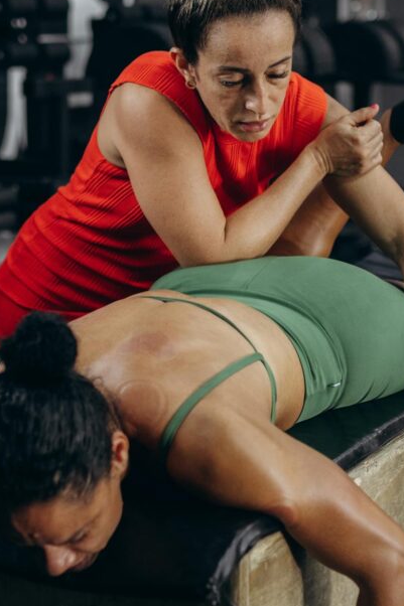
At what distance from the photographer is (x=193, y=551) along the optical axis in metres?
1.37

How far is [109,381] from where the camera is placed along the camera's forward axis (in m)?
1.49

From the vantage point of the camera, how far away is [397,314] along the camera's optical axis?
1947mm

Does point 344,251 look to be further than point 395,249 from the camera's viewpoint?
Yes

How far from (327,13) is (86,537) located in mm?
6437

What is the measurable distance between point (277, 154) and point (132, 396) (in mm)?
732

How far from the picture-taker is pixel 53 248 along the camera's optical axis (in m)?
2.13

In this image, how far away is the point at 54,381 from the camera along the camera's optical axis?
1313mm

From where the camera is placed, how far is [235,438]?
1411 millimetres

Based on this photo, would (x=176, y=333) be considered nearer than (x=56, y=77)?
Yes

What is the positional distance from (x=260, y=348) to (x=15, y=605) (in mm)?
459

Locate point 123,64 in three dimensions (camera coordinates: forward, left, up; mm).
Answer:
(5535, 350, 1061)

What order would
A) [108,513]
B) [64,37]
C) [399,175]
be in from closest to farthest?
1. [108,513]
2. [64,37]
3. [399,175]

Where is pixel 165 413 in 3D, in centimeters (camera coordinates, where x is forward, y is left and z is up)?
(145, 4, -13)

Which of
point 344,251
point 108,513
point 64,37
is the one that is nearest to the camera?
point 108,513

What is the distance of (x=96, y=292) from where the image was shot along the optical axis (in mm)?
2126

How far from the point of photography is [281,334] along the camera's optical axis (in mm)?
1732

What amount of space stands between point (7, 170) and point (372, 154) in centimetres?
339

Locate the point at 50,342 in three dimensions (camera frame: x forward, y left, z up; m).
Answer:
(1.30, 0.16, -0.04)

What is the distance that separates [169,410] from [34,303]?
0.77 m

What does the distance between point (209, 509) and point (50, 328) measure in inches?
12.1

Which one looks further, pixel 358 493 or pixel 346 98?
pixel 346 98

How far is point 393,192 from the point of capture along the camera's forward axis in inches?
79.3
